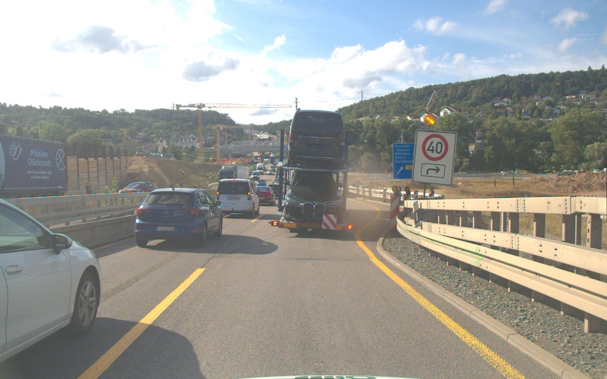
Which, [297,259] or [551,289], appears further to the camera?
[297,259]

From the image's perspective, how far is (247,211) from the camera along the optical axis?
78.4 feet

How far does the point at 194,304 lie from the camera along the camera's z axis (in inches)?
265

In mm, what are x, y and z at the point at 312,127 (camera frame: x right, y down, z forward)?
(118, -1745, 15890)

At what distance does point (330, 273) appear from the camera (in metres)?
9.29

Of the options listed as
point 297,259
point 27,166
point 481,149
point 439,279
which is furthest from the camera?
point 27,166

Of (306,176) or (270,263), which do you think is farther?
(306,176)

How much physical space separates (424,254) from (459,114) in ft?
19.7

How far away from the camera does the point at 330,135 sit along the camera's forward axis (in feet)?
52.3

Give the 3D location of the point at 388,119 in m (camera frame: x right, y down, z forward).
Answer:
(2.52, -2.01, 16.10)

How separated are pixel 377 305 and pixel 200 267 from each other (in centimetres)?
437

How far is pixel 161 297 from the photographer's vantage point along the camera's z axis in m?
7.09

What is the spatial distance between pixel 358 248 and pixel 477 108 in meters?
5.80

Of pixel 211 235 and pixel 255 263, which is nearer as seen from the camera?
pixel 255 263

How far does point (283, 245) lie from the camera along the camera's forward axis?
13.7 m

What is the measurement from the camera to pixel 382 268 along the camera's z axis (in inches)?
391

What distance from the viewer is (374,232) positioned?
60.3 feet

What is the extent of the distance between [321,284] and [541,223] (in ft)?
11.3

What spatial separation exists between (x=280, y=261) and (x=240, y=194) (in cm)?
1379

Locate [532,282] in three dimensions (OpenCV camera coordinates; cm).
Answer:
(252, 103, 574)

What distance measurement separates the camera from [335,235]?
15764 millimetres

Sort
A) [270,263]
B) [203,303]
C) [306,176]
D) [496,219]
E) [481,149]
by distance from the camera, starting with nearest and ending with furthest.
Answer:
[203,303]
[496,219]
[270,263]
[481,149]
[306,176]

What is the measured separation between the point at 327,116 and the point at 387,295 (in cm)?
922
